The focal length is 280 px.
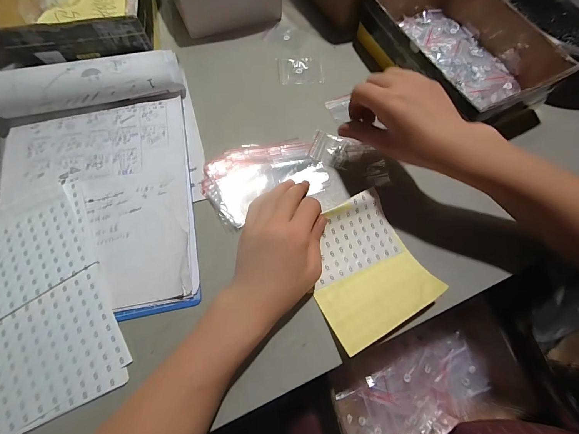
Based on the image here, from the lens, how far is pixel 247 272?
0.871ft

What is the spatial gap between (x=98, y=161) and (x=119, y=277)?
0.150 meters

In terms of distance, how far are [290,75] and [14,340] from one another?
44.6cm

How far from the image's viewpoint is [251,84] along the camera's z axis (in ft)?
1.388

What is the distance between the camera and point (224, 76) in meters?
0.422

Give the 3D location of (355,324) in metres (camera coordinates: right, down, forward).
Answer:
(0.068, 0.109, 0.288)

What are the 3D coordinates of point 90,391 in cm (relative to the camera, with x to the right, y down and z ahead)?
(-18.4, 16.2, 27.4)

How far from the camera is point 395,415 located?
1.289 feet

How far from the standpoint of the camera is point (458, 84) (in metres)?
0.392

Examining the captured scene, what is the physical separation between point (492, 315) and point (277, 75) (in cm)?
46.9

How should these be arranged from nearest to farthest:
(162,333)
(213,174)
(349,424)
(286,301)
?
(286,301), (162,333), (213,174), (349,424)

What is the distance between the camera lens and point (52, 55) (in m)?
0.385

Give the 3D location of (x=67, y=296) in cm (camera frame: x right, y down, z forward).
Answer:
(-22.2, 8.0, 29.8)

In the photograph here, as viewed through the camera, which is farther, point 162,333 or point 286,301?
point 162,333

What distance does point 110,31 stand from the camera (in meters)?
0.366

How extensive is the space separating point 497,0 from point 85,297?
2.162 feet

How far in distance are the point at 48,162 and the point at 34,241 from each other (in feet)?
0.324

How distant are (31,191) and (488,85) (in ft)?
1.994

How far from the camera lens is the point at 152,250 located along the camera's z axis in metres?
0.317

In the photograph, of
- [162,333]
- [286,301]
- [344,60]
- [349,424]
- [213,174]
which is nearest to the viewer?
[286,301]

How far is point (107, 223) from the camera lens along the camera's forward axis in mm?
331

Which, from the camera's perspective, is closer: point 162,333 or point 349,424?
point 162,333
